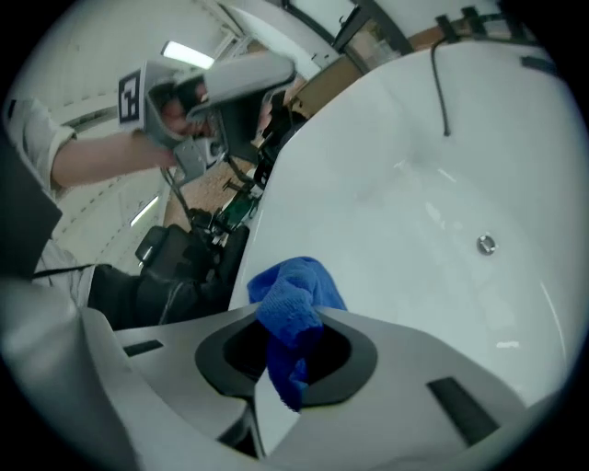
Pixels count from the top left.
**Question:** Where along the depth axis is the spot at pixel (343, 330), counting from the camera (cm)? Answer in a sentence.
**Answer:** From where the picture was taken, the spot at pixel (343, 330) is about 6.3 centimetres away.

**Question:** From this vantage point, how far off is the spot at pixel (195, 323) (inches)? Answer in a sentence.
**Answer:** From the lens, the spot at pixel (195, 323) is about 2.4 inches away.

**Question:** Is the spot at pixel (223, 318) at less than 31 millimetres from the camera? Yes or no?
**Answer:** No.

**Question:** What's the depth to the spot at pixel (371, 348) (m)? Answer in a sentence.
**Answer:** The distance from the camera to the spot at pixel (371, 348) is 0.045 metres.

